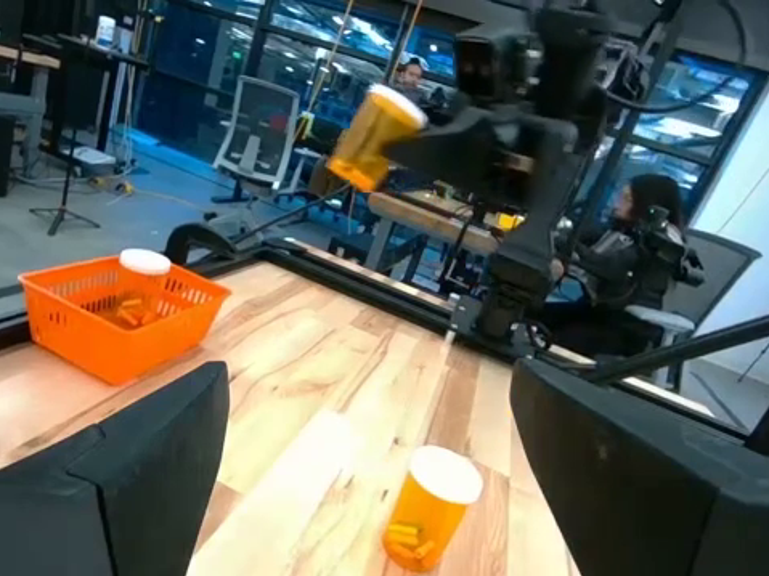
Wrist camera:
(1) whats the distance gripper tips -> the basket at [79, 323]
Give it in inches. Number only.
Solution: 13.1
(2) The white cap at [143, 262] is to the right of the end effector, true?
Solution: no
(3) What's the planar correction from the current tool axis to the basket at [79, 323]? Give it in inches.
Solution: 7.6 left / 3.7 down
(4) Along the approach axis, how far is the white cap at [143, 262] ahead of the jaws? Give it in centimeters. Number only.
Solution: 35.6
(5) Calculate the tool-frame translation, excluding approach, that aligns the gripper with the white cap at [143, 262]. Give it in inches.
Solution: 7.1 left / 3.1 down
